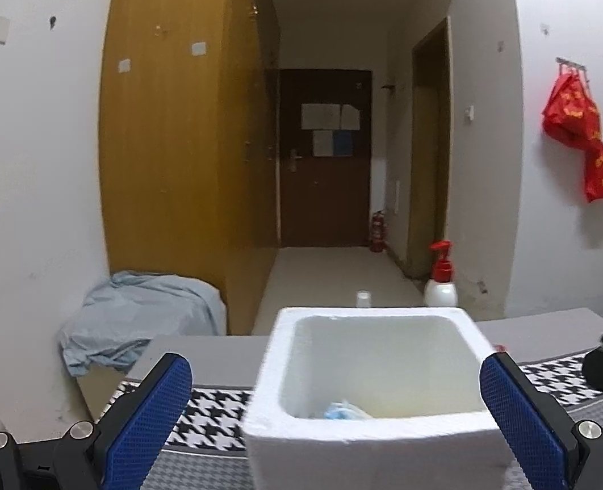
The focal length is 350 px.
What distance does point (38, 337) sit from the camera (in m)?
0.936

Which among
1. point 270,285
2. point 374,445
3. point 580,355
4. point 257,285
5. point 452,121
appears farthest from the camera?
point 270,285

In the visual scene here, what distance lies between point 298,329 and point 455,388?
0.149 m

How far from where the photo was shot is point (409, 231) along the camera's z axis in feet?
9.497

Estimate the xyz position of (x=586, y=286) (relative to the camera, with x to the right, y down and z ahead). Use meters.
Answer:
(1.455, 0.207, 1.351)

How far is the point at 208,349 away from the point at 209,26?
4.249 ft

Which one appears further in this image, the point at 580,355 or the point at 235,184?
the point at 235,184

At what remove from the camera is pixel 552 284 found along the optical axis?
135.4cm

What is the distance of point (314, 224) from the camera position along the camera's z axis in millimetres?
3999

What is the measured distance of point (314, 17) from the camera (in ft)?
10.502

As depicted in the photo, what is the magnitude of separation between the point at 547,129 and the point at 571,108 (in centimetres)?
15.3

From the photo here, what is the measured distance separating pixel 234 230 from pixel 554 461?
5.620ft

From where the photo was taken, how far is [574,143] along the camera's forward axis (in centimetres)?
113.0

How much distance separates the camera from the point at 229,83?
1474 millimetres

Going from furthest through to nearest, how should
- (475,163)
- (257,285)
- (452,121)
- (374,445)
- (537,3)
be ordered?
(257,285)
(452,121)
(475,163)
(537,3)
(374,445)

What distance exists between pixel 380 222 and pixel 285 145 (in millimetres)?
1358

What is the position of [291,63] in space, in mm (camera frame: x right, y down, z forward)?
(-149, -2041, 3565)

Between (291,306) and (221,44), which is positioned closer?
(221,44)

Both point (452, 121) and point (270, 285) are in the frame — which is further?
point (270, 285)

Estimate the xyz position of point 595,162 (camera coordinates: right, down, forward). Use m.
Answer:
(1.310, -0.391, 1.131)

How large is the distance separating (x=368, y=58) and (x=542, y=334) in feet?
12.386

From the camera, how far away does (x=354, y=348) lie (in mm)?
321

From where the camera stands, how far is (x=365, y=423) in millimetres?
175
